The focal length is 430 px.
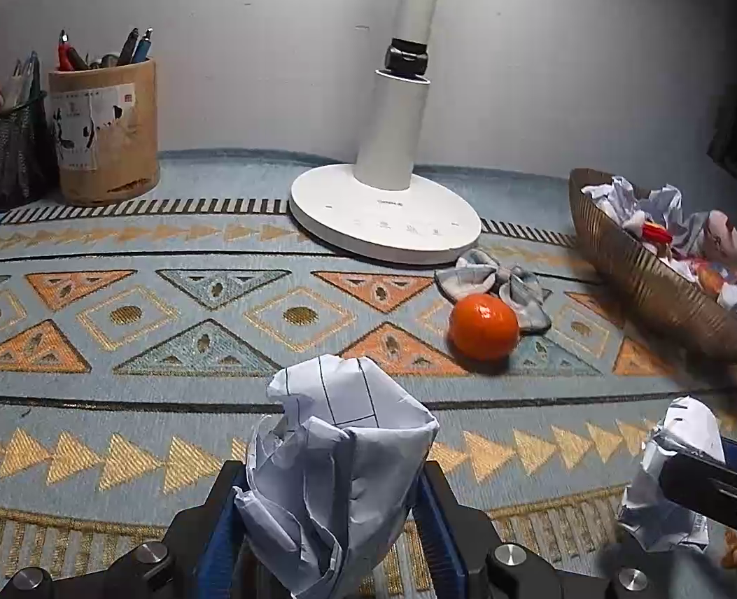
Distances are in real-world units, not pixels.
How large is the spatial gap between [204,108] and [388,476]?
1.281 ft

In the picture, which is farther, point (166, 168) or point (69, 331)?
point (166, 168)

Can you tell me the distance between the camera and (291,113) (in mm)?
387

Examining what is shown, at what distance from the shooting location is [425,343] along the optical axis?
240 mm

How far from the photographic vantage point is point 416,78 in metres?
0.32

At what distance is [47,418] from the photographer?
0.495 feet

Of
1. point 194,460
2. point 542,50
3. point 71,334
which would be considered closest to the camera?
point 194,460

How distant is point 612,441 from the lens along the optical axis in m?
0.21

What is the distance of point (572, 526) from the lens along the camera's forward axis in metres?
0.16

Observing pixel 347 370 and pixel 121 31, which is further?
pixel 121 31

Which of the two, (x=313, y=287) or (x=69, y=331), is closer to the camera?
(x=69, y=331)

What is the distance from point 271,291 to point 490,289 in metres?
0.15

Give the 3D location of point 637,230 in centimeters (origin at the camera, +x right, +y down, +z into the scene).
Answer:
(20.4, -5.9, 27.8)

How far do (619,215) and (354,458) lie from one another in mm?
365

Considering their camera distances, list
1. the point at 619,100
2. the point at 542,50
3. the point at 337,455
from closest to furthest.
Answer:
the point at 337,455
the point at 542,50
the point at 619,100

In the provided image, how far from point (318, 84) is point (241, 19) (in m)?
0.10

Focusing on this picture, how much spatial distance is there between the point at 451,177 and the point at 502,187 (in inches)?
2.43

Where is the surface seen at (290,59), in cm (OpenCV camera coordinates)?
(-6.7, -22.8, 35.4)

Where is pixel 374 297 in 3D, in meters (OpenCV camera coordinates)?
(0.004, -0.002, 0.267)

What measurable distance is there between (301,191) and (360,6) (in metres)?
0.19

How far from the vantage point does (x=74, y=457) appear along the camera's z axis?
0.461ft

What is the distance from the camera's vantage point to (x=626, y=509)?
13.8 centimetres

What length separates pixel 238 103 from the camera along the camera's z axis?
37.0cm
